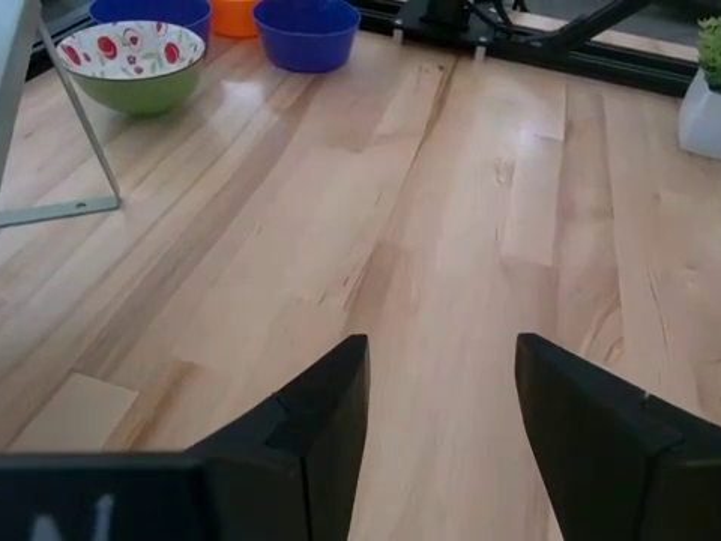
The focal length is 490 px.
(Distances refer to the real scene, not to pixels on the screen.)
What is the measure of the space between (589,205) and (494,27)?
0.33 metres

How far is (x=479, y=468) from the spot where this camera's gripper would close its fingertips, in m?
0.18

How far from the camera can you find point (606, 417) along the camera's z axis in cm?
6.5

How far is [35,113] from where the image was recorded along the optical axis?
473 millimetres

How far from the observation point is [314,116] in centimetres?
49.9

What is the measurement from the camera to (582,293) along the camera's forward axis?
0.35 meters

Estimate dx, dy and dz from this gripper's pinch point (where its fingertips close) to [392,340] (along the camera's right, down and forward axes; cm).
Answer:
(0.2, 2.5, 21.0)

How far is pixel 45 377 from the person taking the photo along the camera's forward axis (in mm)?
291

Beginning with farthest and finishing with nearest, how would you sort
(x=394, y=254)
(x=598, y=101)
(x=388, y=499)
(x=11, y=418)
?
(x=598, y=101) → (x=394, y=254) → (x=11, y=418) → (x=388, y=499)

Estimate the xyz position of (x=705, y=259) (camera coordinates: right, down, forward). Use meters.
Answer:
(0.291, -0.010, 0.385)

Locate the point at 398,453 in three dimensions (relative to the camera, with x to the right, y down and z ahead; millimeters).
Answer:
(22, 101, 267)

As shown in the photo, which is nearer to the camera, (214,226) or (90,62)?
(214,226)

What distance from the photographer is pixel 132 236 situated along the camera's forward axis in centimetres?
37.1

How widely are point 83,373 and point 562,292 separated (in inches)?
12.58

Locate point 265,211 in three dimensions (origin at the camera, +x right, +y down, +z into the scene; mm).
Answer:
(-75, -47, 398)

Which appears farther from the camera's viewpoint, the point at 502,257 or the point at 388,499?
the point at 502,257

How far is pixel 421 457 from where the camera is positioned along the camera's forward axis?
0.27 meters

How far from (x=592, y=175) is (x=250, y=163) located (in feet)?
1.06

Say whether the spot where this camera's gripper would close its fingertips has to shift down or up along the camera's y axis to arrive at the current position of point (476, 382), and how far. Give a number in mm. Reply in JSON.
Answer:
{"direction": "down", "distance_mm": 50}

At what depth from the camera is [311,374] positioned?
0.09 m

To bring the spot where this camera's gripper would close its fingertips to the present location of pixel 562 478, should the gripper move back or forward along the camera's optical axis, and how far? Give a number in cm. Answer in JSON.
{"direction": "back", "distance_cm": 2.9}

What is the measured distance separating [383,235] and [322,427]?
0.32 meters

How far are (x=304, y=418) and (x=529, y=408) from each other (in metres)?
0.05

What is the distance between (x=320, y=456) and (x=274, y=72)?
0.56m

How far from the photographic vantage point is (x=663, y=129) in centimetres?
53.0

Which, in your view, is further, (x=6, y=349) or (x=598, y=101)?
(x=598, y=101)

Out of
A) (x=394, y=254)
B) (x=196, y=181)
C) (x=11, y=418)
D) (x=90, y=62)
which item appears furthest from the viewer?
(x=90, y=62)
